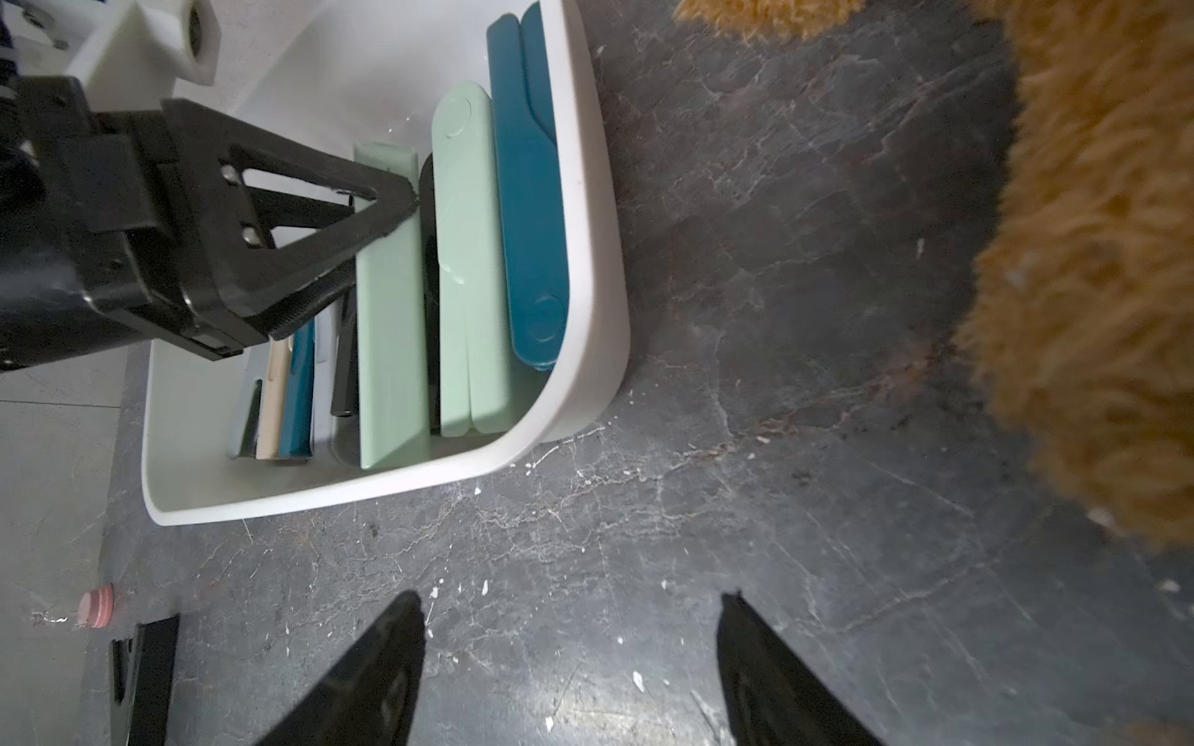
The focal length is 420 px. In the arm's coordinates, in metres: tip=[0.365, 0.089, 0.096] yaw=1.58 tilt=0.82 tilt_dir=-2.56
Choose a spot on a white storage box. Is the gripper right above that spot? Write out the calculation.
White storage box: pixel (367, 71)
Spot straight below the gripper: (684, 549)
Gap right in the image ≈ -0.165 m
Gap up in the image ≈ 0.247 m
Image right, in the arm's axes = (cos(yaw), sin(yaw)) = (cos(1.58), sin(1.58)) = (-0.009, 1.000)
Image up, in the arm's axes = (-sin(yaw), cos(yaw)) = (-1.000, -0.009)
Move = gap right × image right + gap up × image up = -0.165 × (-0.009, 1.000) + 0.247 × (-1.000, -0.009) = (-0.246, -0.167) m
Goal = tip + move = (0.365, 0.089) + (-0.246, -0.167) = (0.119, -0.078) m
Length of the move = √((-0.246)² + (-0.167)²) = 0.297 m
Lined up (within 0.02 m)? 0.297 ≥ 0.02, so no
